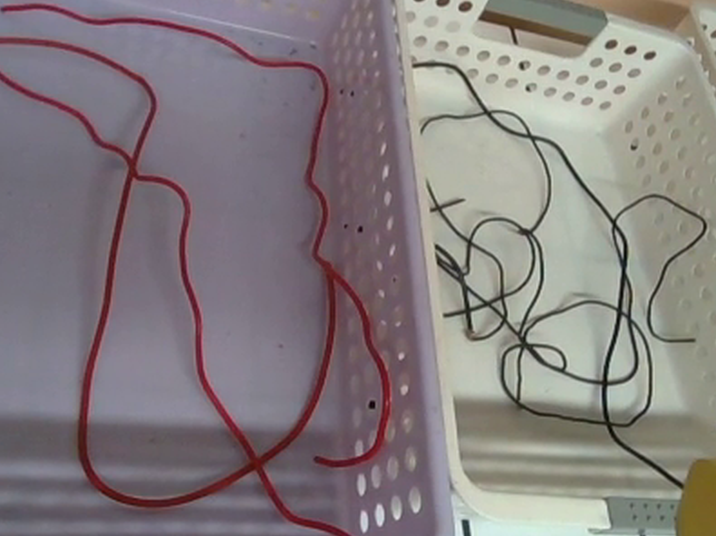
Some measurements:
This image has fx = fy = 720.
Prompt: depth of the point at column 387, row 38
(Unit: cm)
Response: 36 cm from the camera.

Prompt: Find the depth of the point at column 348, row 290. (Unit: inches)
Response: Approximately 13 in.

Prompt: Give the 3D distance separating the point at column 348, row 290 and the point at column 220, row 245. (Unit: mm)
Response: About 72 mm.

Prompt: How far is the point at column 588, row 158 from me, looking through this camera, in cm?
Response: Its depth is about 49 cm.

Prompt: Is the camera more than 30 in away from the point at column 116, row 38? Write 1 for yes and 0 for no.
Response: 0

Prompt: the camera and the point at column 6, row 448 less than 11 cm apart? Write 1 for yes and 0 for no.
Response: 0

